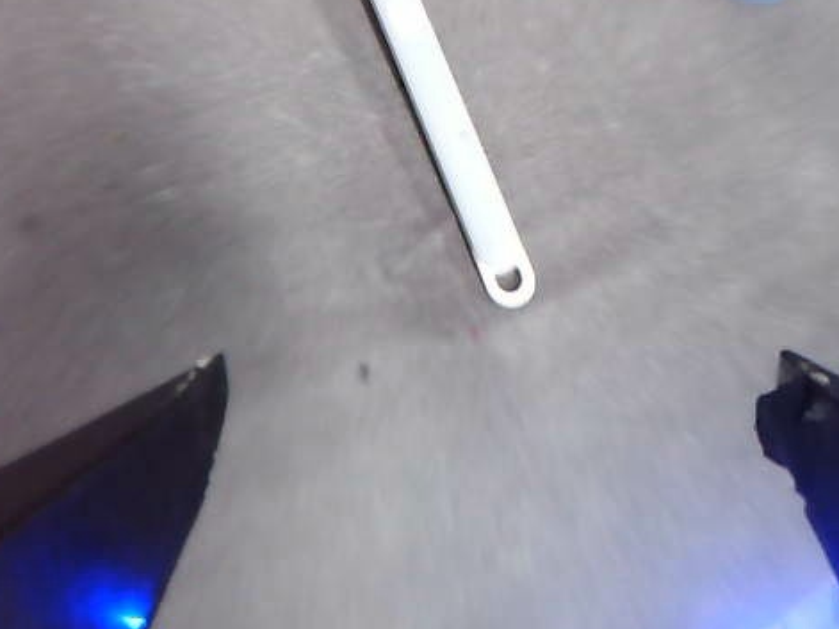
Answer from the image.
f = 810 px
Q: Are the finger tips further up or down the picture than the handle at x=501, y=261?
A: down
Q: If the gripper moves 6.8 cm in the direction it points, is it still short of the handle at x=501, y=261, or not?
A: yes
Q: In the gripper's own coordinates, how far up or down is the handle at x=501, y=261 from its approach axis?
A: down by 5.2 cm
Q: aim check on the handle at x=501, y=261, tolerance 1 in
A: no
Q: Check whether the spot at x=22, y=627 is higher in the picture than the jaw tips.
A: no
